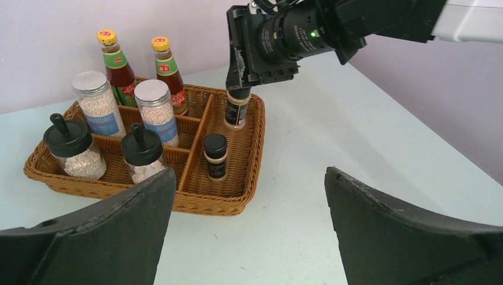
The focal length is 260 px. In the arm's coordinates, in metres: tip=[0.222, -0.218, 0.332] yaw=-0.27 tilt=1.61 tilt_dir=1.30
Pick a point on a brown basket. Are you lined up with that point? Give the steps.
Brown basket: at (206, 197)
Going straight down, the gripper lands: below the picture
Gap right in the picture ≈ -0.046 m
Gap up in the picture ≈ 0.128 m
Picture right, in the arm's axes = (cos(yaw), sin(yaw)) = (cos(-0.27), sin(-0.27)) = (0.964, -0.267)
Picture up, in the arm's axes = (-sin(yaw), cos(yaw)) = (0.267, 0.964)
Move = gap right * picture right + gap up * picture up = -0.046 * (0.964, -0.267) + 0.128 * (0.267, 0.964) = (-0.010, 0.136) m
New position = tip + move = (0.222, -0.218) + (-0.010, 0.136) = (0.212, -0.082) m
Length of the move = sqrt((-0.010)^2 + 0.136^2) = 0.136 m
Lined up (within 0.02 m)? 0.136 >= 0.02, so no
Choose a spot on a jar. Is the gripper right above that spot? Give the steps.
Jar: at (91, 88)
Going straight down, the gripper lands: below the picture
Gap right in the picture ≈ -0.251 m
Gap up in the picture ≈ 0.268 m
Picture right, in the arm's axes = (cos(yaw), sin(yaw)) = (cos(-0.27), sin(-0.27)) = (0.964, -0.267)
Picture up, in the arm's axes = (-sin(yaw), cos(yaw)) = (0.267, 0.964)
Move = gap right * picture right + gap up * picture up = -0.251 * (0.964, -0.267) + 0.268 * (0.267, 0.964) = (-0.170, 0.325) m
New position = tip + move = (0.222, -0.218) + (-0.170, 0.325) = (0.052, 0.107) m
Length of the move = sqrt((-0.170)^2 + 0.325^2) = 0.367 m
Lined up (within 0.02 m)? 0.367 >= 0.02, so no
